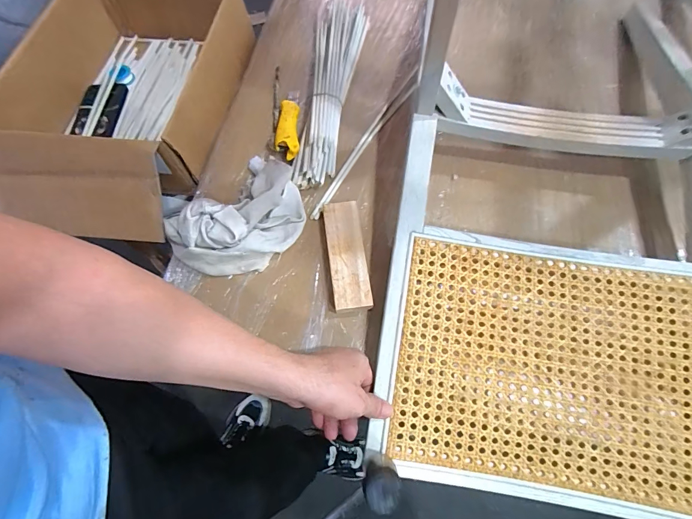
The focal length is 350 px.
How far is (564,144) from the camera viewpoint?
50.8 cm

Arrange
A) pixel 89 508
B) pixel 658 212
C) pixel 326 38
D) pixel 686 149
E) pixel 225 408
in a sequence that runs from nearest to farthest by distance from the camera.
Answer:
pixel 89 508 → pixel 686 149 → pixel 658 212 → pixel 326 38 → pixel 225 408

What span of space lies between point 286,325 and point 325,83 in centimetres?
43.1

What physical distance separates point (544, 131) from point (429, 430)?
0.439 m

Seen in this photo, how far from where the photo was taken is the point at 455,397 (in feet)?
1.392

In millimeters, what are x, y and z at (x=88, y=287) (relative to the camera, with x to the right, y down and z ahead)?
(-190, 21, 258)

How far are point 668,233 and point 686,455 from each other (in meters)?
0.308

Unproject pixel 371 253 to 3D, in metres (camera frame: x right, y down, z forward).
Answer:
(0.038, -0.008, 0.519)

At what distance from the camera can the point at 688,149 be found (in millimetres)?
475

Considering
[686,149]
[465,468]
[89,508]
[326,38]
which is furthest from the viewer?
[326,38]

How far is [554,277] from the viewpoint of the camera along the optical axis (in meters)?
0.452

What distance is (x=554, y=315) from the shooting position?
44.1 centimetres

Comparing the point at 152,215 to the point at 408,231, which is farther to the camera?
the point at 152,215

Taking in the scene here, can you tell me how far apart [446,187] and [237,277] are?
35.7cm

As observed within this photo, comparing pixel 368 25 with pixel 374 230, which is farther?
pixel 368 25

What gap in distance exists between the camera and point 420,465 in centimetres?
41.2

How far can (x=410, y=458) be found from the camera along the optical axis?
41.3cm

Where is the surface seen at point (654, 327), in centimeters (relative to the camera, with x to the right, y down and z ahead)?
(37.6, 8.2, 42.6)

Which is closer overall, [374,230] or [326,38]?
[374,230]

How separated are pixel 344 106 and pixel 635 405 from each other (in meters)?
0.605

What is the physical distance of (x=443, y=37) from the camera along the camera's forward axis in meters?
0.417

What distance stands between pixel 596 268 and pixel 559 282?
5.1 cm

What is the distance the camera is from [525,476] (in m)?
0.411
